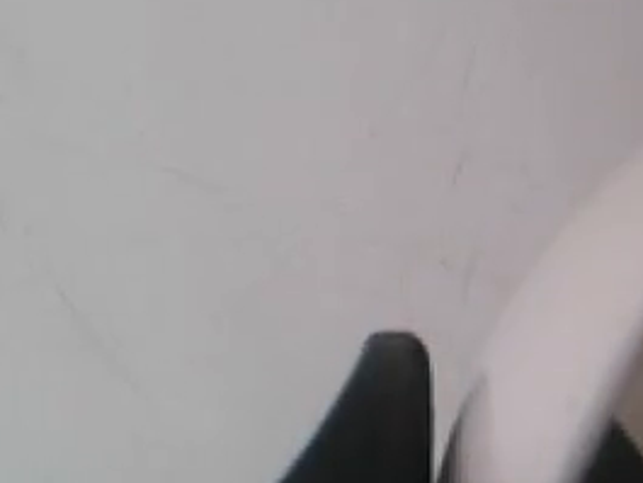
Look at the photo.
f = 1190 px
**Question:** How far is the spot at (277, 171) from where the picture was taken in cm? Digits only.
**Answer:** 22.8

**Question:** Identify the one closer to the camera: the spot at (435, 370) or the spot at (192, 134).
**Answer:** spot at (435, 370)

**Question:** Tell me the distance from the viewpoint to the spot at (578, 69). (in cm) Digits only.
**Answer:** 22.7

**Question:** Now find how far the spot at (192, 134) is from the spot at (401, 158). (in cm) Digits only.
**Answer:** 4.0

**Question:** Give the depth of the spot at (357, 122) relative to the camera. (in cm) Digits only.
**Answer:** 22.8

